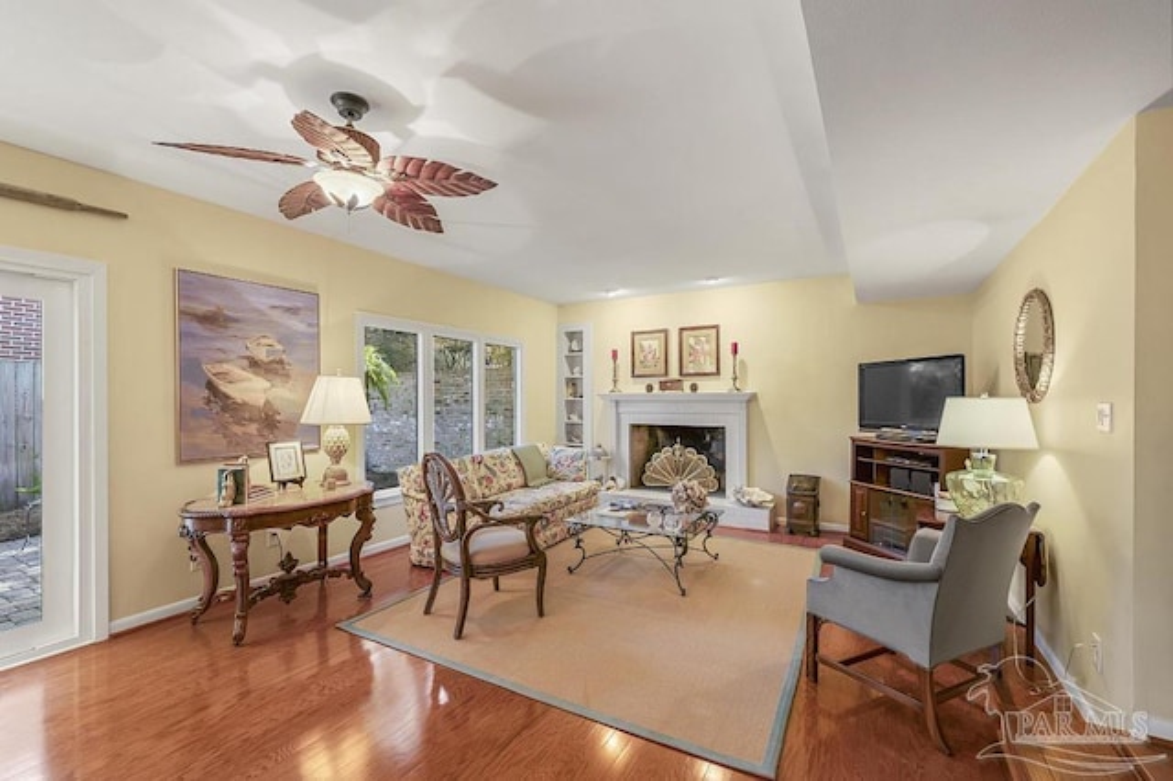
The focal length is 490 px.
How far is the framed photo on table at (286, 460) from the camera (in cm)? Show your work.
Endpoints: (286, 441), (286, 486)
Physical span: about 30.0 cm
Span in pixels = 486 - 441 = 45 px
Distance = focal length * physical span / span in pixels = 490 * 30.0 / 45 = 326.7 cm
